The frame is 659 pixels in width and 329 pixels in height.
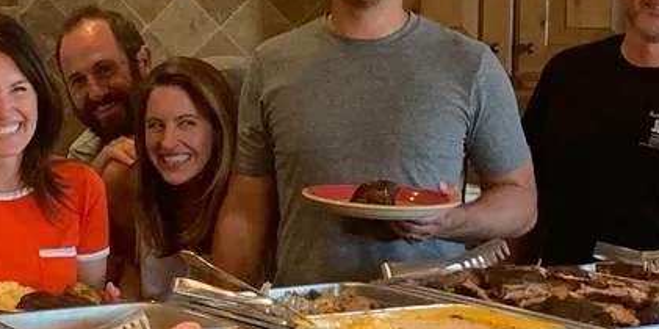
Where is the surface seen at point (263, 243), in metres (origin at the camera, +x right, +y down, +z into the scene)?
(-0.14, 0.17, 3.05)

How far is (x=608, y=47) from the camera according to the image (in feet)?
10.6

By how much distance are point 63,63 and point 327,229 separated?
1.00 metres

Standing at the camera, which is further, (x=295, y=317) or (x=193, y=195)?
(x=193, y=195)

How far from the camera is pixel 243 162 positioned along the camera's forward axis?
3.00 m

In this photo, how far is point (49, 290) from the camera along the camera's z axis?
258cm

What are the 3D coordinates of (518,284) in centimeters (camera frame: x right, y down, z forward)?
(32, 20, 239)

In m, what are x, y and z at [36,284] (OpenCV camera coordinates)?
(-0.54, 0.22, 2.60)

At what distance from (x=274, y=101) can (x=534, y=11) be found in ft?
7.47

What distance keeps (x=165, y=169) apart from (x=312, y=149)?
337mm

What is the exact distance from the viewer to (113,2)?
533 cm

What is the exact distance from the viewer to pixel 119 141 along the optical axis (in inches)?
129

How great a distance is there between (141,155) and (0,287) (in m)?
0.77

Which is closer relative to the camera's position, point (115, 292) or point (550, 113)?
point (115, 292)

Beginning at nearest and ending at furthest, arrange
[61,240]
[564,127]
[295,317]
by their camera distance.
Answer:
[295,317] → [61,240] → [564,127]

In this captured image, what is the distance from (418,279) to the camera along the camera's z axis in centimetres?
252

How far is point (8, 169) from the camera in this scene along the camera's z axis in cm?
268

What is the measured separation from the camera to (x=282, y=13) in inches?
212

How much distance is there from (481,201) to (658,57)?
1.80 feet

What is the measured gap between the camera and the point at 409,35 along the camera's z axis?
9.65 feet

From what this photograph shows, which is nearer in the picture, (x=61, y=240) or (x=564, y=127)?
(x=61, y=240)

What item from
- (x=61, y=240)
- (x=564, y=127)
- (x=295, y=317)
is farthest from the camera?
(x=564, y=127)

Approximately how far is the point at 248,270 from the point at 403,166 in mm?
430
